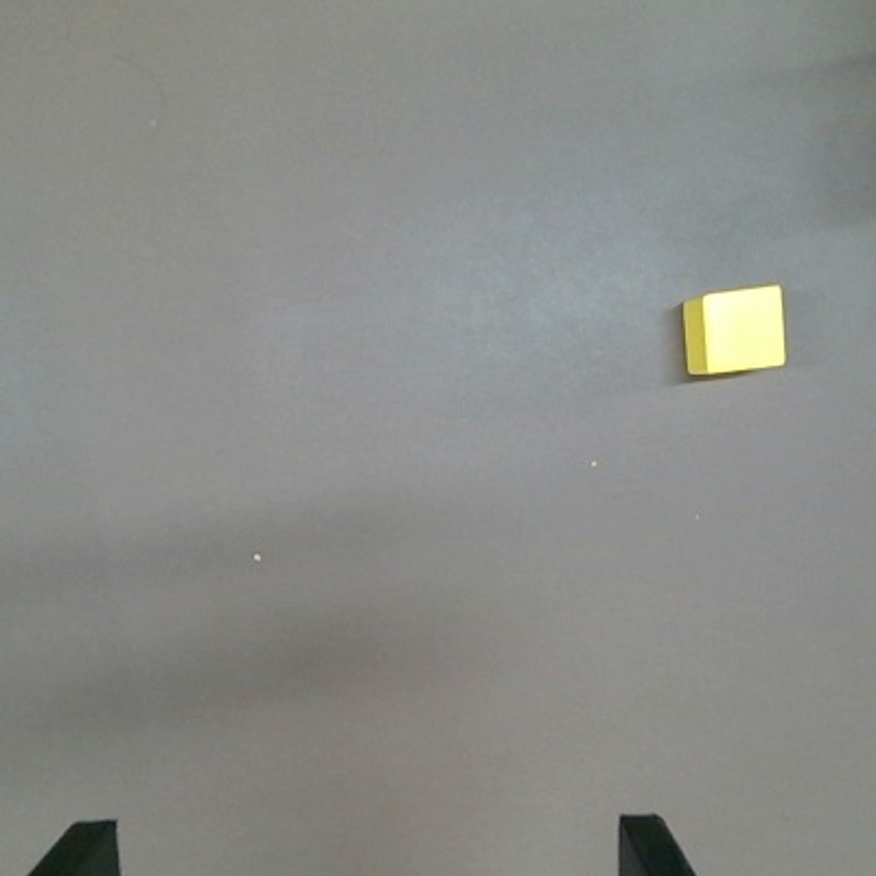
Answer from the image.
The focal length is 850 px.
The yellow block appears at a camera distance of 52.9 cm.
Side to side, the width of the yellow block is about 5.9 cm.
